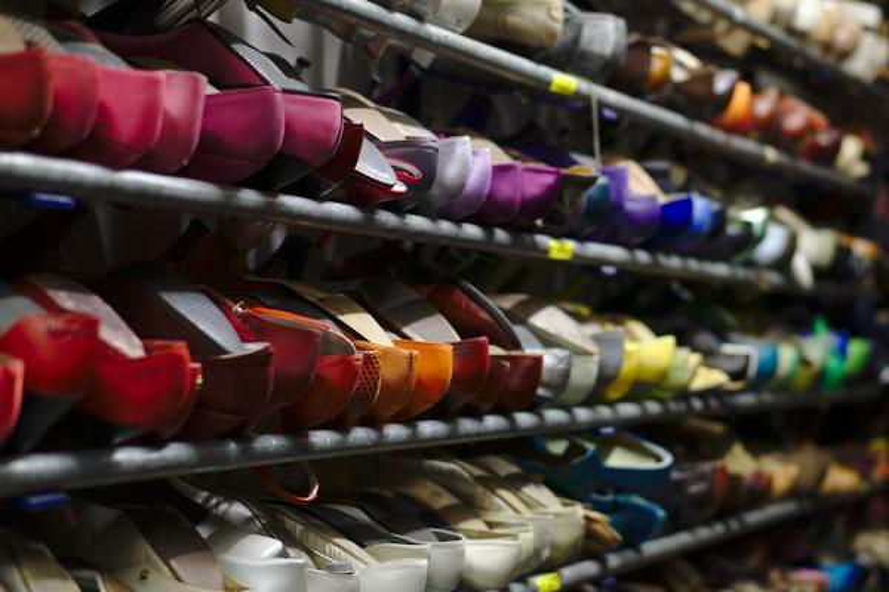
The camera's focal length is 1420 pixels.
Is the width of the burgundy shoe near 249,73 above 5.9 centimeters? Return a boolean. True
